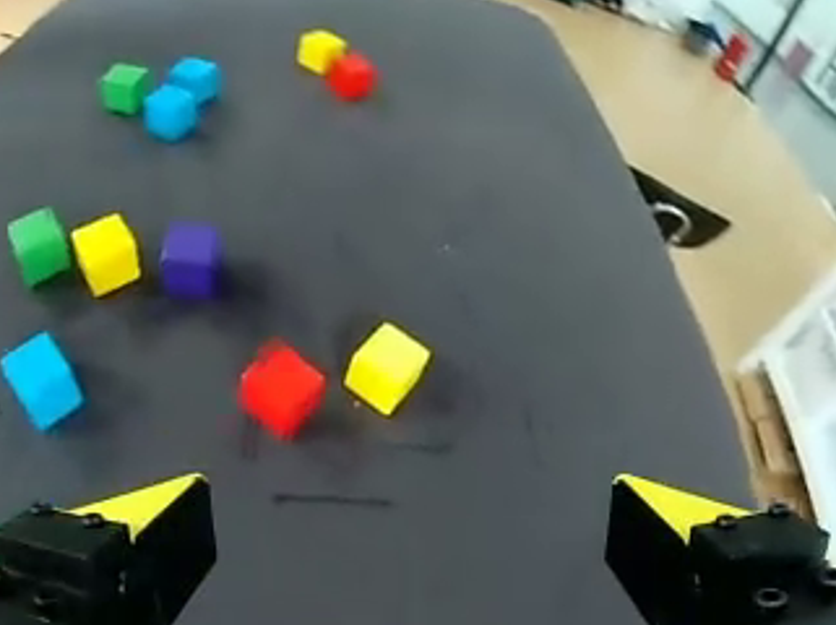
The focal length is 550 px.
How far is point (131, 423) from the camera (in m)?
0.243
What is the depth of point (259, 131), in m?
0.416
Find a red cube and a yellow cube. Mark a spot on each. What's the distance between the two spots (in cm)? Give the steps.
Red cube: pixel (285, 389), depth: about 25.1 cm
Yellow cube: pixel (389, 363), depth: about 27.9 cm
Difference across the image: about 4.9 cm
Depth difference = 27.9 - 25.1 = 2.8 cm
Straight-line distance = sqrt(difference across the image^2 + depth difference^2) = sqrt(4.9^2 + 2.8^2) = 5.6 cm
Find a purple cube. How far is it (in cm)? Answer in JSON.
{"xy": [191, 256], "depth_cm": 28.2}
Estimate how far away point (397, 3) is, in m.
0.681
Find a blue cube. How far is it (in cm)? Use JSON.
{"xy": [40, 376], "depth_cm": 20.9}
